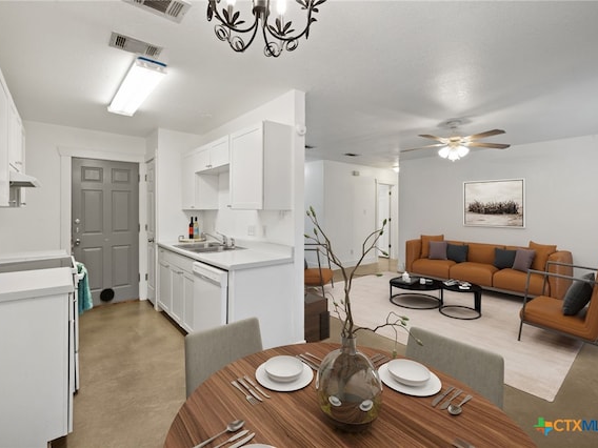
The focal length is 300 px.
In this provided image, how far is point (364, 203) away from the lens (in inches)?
302

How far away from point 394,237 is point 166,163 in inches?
255

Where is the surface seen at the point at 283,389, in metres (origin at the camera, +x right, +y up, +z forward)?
(-0.06, -0.59, 1.08)

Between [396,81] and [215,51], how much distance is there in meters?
1.60

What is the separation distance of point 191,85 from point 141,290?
324cm

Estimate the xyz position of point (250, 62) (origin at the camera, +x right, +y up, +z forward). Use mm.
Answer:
(-380, 1245, 2323)

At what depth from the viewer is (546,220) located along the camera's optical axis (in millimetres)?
5061

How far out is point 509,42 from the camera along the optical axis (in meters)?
2.14

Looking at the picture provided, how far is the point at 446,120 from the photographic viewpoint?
394cm

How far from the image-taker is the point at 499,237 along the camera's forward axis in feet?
18.3

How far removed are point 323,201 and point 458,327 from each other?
3794 mm

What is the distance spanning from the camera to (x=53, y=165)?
12.7 feet

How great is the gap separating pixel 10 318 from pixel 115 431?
3.16ft

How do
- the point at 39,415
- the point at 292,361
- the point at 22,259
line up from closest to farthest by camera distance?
1. the point at 292,361
2. the point at 39,415
3. the point at 22,259

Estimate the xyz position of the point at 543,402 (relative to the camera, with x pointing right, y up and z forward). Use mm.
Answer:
(1781, -1302, 2286)

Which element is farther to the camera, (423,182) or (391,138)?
(423,182)

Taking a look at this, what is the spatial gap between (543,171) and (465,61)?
3.79 meters

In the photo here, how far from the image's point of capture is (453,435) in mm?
870

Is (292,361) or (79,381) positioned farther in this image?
(79,381)

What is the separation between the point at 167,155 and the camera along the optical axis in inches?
166

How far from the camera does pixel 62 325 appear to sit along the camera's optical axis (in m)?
1.61

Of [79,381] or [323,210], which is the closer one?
[79,381]

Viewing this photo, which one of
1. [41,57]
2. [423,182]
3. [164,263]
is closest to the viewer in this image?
[41,57]
